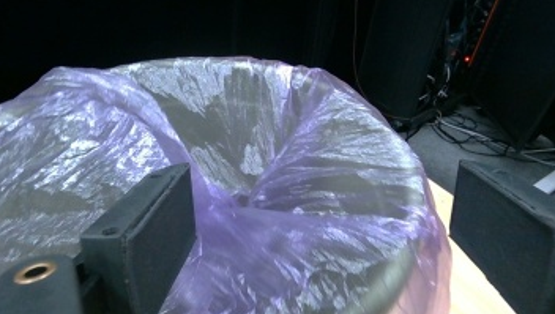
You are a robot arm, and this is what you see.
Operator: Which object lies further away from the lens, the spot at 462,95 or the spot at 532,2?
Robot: the spot at 462,95
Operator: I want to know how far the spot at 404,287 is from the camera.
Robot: approximately 0.126 meters
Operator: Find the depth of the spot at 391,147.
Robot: approximately 0.169 meters
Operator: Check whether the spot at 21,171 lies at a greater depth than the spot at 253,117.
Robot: no
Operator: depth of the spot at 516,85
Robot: approximately 1.511 meters
